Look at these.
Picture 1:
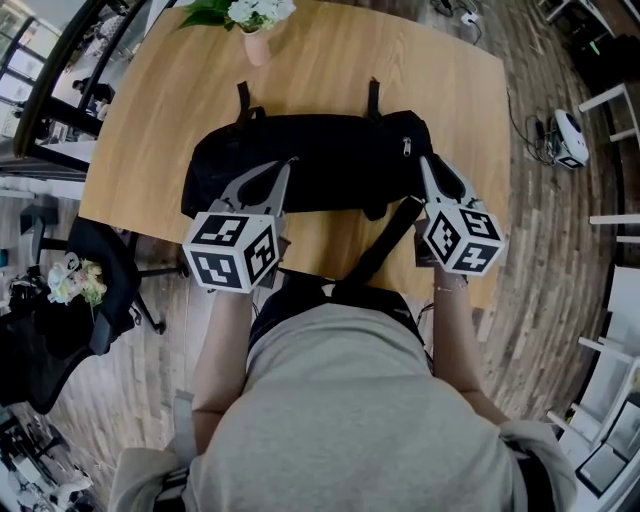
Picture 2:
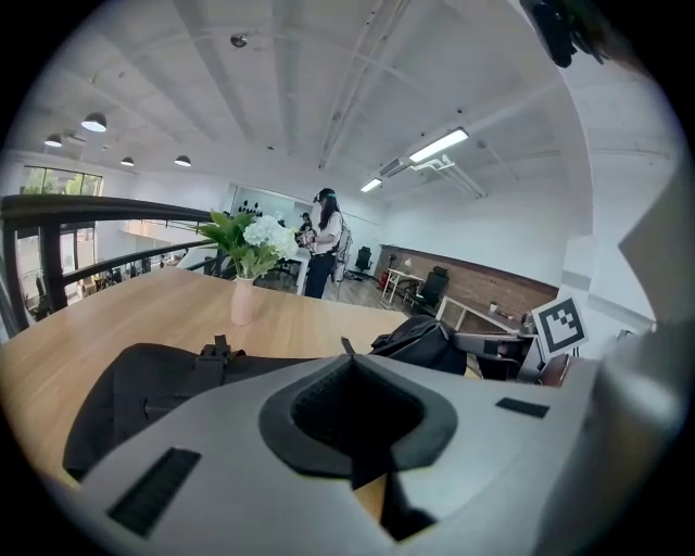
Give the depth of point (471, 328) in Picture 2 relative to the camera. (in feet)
Maybe 7.9 feet.
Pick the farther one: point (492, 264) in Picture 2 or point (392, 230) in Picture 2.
That would be point (392, 230) in Picture 2.
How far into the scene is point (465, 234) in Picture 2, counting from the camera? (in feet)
I'd estimate 9.3 feet.
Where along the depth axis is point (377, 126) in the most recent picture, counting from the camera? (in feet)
Looks like 8.1 feet.
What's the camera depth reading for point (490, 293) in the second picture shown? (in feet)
I'd estimate 7.5 feet.
